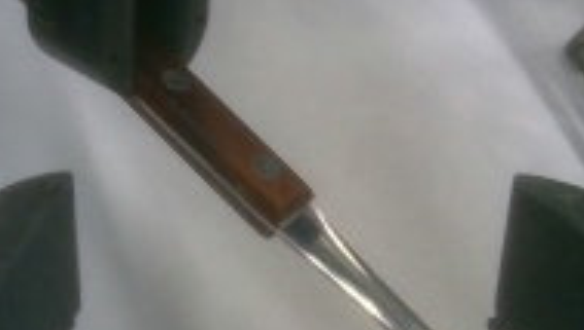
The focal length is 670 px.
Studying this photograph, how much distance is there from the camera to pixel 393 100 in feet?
0.766

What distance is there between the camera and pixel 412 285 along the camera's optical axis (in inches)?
7.76

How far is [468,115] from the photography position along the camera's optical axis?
24.2 cm

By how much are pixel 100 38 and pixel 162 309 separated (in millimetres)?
74

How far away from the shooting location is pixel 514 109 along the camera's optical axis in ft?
0.824

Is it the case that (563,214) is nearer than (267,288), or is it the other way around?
(563,214)

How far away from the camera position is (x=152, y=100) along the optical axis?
138 millimetres

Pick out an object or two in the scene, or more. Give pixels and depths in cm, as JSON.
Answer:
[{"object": "fork", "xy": [301, 220], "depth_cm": 13.8}]

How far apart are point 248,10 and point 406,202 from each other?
0.085 meters

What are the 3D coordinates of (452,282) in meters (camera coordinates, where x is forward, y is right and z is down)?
(0.203, 0.047, 0.035)

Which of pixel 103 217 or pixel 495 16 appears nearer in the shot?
pixel 103 217

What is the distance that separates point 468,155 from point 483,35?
0.201 ft

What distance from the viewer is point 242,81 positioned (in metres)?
0.216

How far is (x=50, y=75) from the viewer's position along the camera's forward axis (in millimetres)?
193

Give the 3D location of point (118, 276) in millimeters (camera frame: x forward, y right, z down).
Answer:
(168, -44, 28)

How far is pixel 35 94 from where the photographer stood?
0.616 feet

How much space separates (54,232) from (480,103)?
0.192 metres

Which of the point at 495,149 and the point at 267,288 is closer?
the point at 267,288
